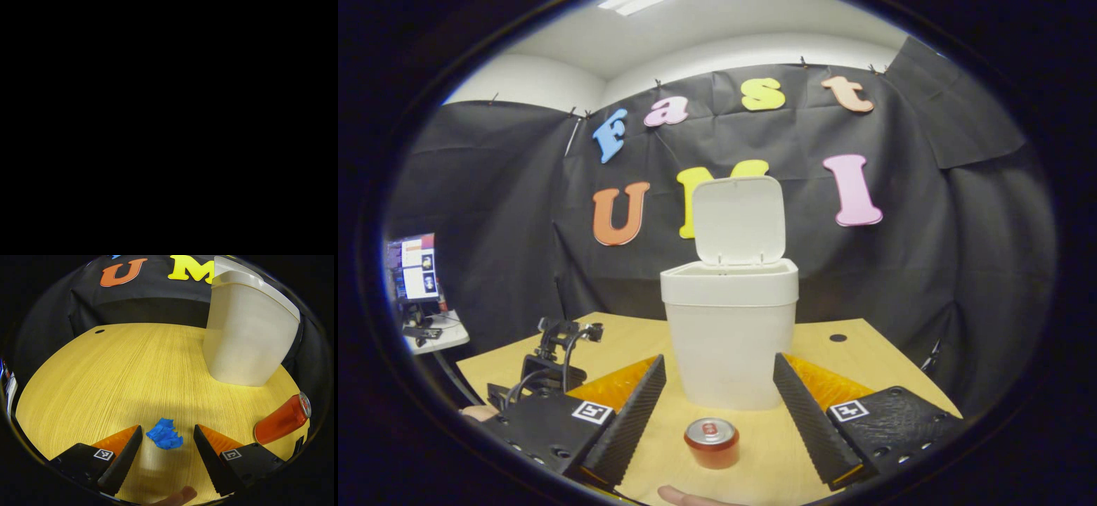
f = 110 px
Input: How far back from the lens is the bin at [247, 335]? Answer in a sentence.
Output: The bin at [247, 335] has a depth from the camera of 12.7 cm.
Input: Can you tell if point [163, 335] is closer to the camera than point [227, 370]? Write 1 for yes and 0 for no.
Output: 0
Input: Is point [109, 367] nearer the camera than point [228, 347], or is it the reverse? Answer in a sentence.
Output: Looking at point [109, 367] and point [228, 347], what sits nearer the lens is point [228, 347].
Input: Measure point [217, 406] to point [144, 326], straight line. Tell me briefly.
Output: Straight-line distance, point [217, 406] to point [144, 326]: 46.8 cm.
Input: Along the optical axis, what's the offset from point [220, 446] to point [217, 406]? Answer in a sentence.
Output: From the viewpoint, point [217, 406] is farther than point [220, 446] by approximately 9.3 cm.
